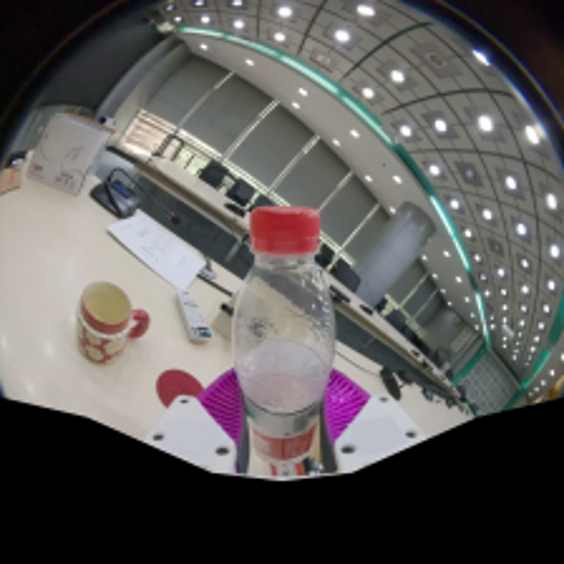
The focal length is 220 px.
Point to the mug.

(x=107, y=318)

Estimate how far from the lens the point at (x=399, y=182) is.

About 3.70 m from the camera.

